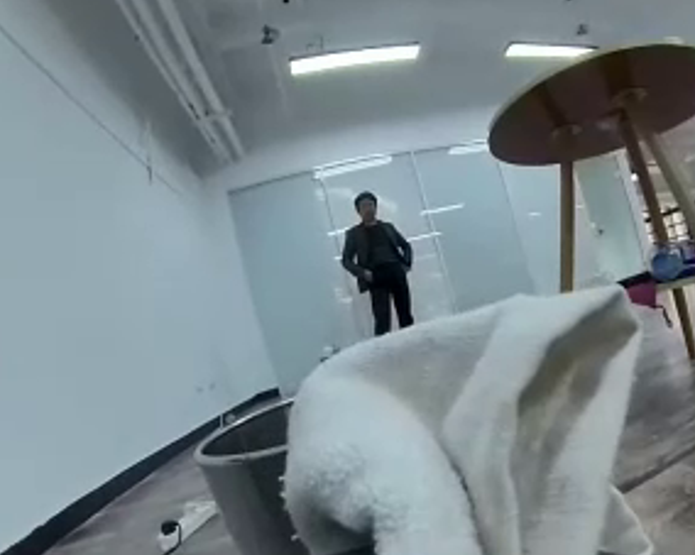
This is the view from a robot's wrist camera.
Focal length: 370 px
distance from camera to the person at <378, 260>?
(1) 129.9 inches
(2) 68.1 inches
1
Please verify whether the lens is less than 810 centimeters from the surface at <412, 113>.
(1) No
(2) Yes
2
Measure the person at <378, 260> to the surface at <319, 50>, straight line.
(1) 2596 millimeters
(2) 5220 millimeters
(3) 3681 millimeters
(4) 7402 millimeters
1
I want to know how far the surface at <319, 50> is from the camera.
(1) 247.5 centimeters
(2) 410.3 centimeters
2
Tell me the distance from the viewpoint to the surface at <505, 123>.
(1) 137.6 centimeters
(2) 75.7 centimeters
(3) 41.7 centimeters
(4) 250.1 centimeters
2
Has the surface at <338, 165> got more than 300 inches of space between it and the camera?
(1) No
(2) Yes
1
